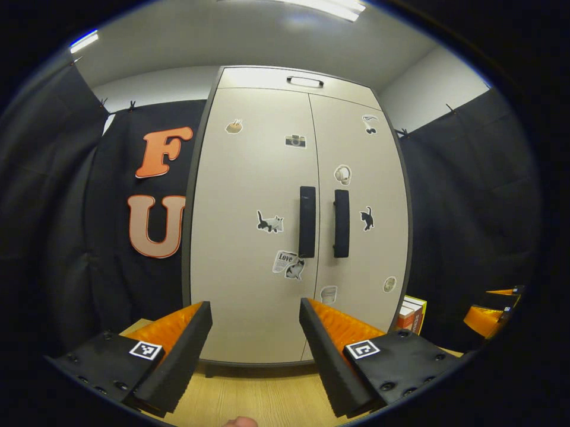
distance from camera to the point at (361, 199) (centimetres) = 41.8
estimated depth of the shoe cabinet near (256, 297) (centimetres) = 35.2
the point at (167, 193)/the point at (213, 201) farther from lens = point at (167, 193)
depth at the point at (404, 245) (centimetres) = 42.2
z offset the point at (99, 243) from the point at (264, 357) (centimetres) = 19.1
